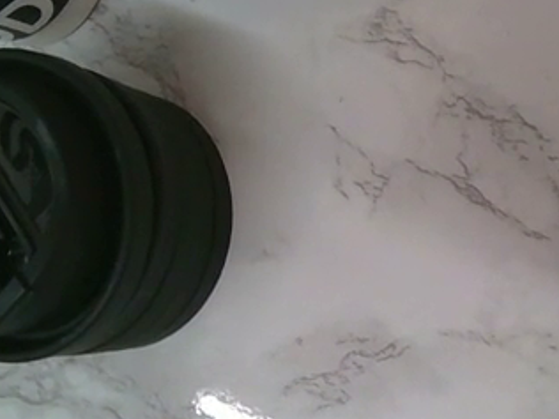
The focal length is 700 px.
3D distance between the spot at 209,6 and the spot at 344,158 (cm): 7.4
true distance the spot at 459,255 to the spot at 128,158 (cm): 9.5
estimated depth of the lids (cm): 18.7
